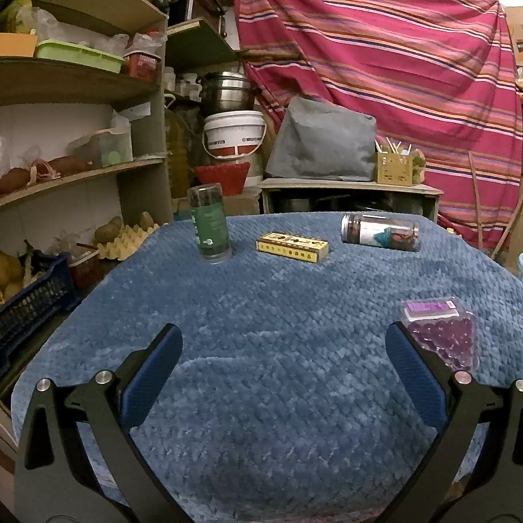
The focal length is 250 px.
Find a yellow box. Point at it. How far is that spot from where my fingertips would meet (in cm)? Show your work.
Where the fingertips would meet: pixel (282, 321), depth ≈ 13.1 cm
Yellow box: pixel (299, 248), depth ≈ 40.7 cm
Ahead = object depth - fingertip depth = 40.7 - 13.1 = 27.6 cm
Right of the fingertips ≈ 2.7 cm
Down from the fingertips ≈ -4.9 cm
Total distance = sqrt(ahead^2 + right^2 + down^2) = sqrt(27.6^2 + 2.7^2 + (-4.9)^2) = 28.2 cm
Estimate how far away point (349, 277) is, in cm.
34.9
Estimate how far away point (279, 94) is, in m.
1.141
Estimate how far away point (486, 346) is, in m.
0.183
